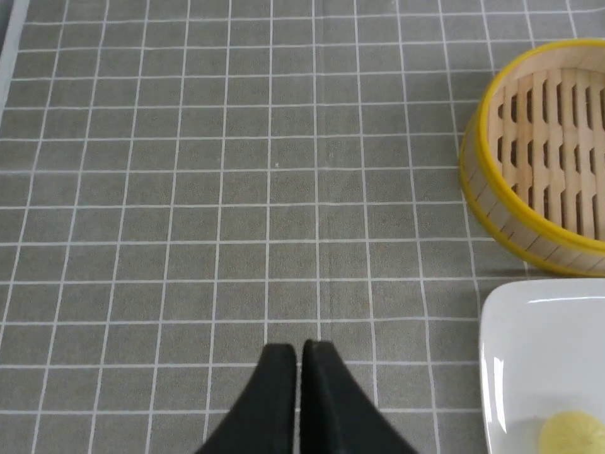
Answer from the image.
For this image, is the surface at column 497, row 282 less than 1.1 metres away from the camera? Yes
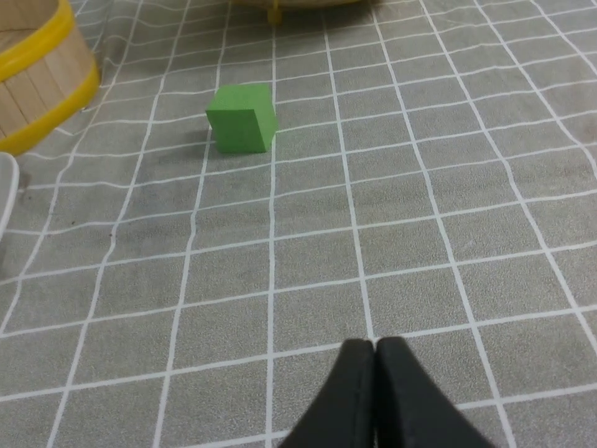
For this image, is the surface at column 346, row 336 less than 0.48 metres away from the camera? Yes
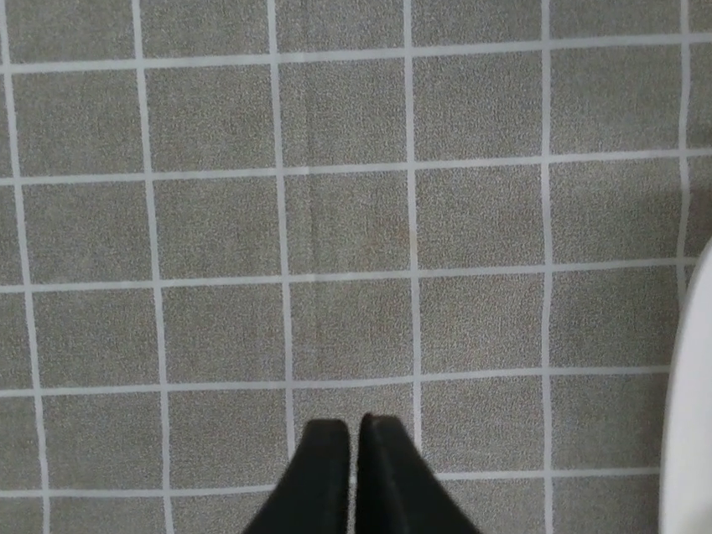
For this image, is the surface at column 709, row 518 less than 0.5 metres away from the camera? Yes
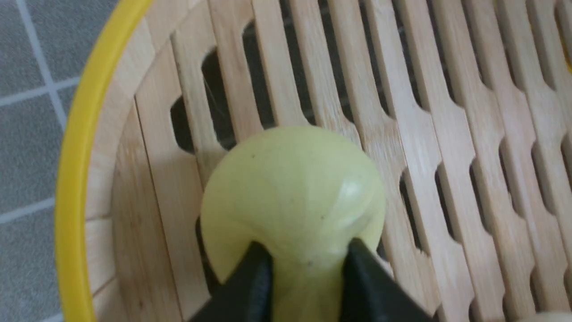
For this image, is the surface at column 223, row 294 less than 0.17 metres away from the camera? Yes
